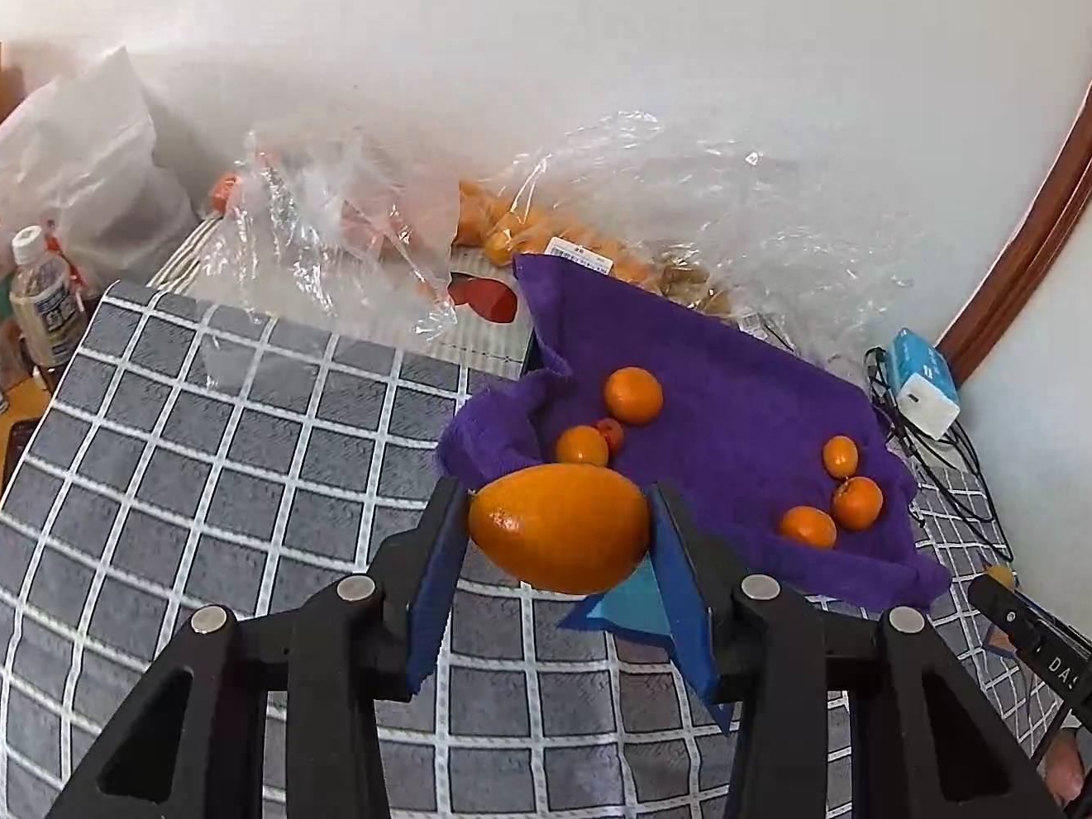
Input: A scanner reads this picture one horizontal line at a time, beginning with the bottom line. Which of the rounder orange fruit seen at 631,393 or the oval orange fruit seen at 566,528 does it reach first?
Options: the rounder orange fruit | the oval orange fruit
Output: the oval orange fruit
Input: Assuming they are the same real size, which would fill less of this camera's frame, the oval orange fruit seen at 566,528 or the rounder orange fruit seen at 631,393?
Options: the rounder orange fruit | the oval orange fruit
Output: the rounder orange fruit
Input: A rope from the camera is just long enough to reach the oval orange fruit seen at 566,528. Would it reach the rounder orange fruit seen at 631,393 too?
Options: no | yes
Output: no
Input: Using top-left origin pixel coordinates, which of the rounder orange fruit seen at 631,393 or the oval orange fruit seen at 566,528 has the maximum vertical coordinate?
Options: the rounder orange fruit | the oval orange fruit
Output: the oval orange fruit
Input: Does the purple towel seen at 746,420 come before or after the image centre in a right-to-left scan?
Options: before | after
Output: before
